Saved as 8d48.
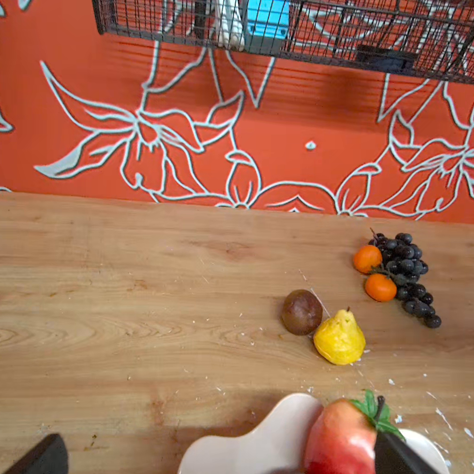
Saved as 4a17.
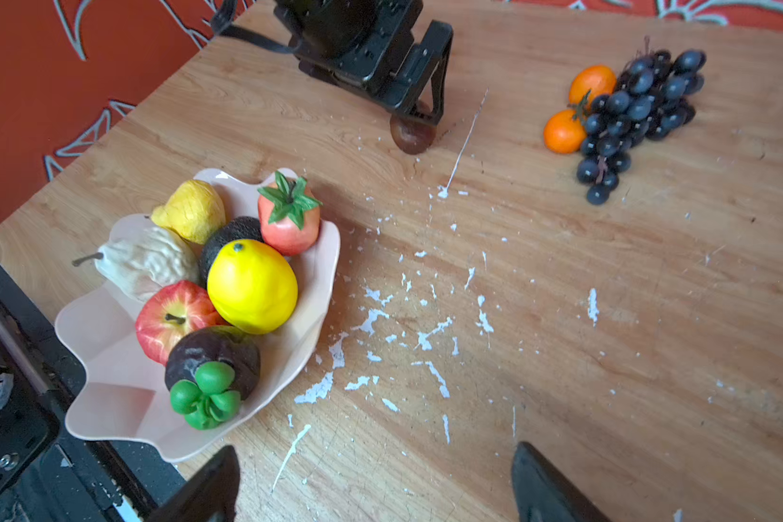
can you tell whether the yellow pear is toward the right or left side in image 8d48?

right

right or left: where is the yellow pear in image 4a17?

left

